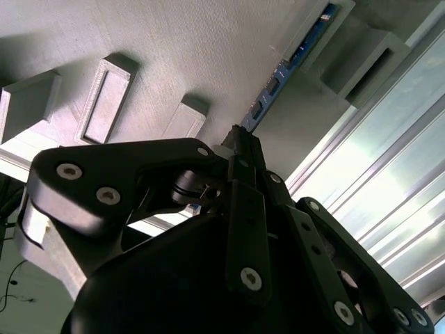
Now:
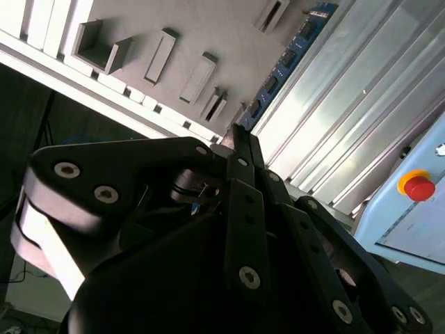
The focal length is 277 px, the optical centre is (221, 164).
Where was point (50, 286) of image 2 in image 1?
[35, 309]
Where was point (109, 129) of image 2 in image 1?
hidden
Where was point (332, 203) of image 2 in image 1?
hidden
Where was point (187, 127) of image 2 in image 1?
hidden
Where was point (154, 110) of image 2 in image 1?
hidden
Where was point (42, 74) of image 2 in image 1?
out of view
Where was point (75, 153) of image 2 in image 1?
on the gripper
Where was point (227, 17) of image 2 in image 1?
[226, 32]
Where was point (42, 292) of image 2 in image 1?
[26, 317]
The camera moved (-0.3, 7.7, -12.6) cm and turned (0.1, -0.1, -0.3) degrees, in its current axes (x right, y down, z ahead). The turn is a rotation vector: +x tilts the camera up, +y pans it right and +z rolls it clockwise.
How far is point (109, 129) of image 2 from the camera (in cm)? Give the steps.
In image 1: hidden, so can't triangulate
Depth ≈ 123.7 cm
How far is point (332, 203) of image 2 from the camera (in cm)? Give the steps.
In image 1: hidden, so can't triangulate
Depth ≈ 40.5 cm
